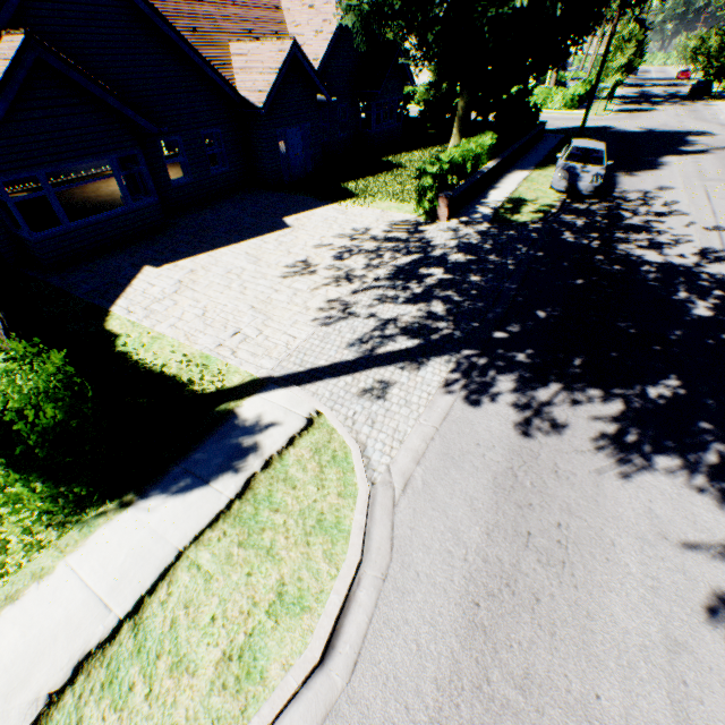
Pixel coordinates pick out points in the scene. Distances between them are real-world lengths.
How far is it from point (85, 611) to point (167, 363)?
15.0 feet

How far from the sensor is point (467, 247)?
1160cm

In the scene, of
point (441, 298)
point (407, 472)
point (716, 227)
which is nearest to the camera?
point (407, 472)

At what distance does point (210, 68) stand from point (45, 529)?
53.1ft

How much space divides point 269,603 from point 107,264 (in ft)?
37.6

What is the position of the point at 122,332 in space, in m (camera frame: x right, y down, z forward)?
(-5.58, -0.70, 8.45)

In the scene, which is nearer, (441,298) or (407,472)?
(407,472)

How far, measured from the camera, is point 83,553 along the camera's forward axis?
4.58 m

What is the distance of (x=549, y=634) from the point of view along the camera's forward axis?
394cm

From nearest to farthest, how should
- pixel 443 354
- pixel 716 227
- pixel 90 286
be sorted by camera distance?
pixel 443 354
pixel 90 286
pixel 716 227

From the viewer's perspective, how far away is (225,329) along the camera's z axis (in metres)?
8.48

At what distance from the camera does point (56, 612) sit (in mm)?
4098

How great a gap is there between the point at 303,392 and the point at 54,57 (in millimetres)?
10859

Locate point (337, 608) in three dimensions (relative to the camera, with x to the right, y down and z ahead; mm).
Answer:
(-287, 2772, 4078)

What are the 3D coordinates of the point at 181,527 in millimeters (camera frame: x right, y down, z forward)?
(-2403, 2192, 4820)

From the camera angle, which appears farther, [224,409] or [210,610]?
[224,409]

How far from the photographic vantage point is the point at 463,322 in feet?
27.7

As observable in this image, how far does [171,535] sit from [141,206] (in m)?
12.1

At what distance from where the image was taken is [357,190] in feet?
54.7

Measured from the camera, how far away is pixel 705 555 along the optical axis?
14.8 ft

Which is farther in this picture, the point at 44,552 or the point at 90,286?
the point at 90,286

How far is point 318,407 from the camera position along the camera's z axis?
6.41 m

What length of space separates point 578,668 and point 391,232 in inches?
473
